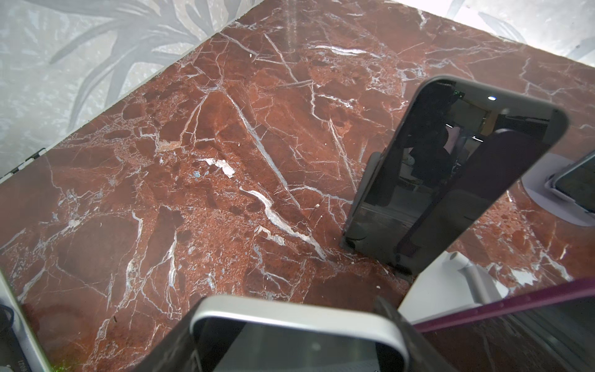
Loading items starting from the right side of the image, is the purple-edged phone at 515,321 loaded before or after the silver-edged phone at 290,309?
Before
Which side of the black phone at 451,180 do I nudge, right or left, so it ends up closer to the middle of the image?
Right
Moving the purple-edged phone at 515,321 only sideways to close the gap with the silver-edged phone at 290,309, does it go left or right?
Left
